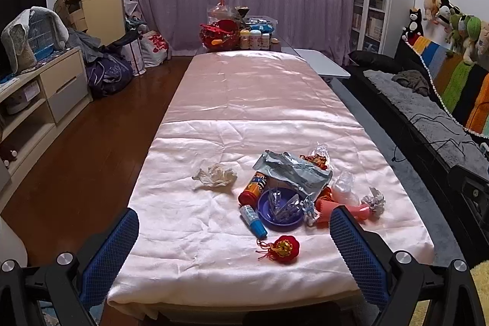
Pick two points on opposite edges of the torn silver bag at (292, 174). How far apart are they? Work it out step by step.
Actual size ≈ 12.4 cm
Endpoints: (256, 161), (324, 186)
Size in pixels = sqrt((324 - 256)^2 + (186 - 161)^2) = 72 px
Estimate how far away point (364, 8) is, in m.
1.82
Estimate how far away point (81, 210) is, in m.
0.82
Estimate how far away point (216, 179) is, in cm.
39.8
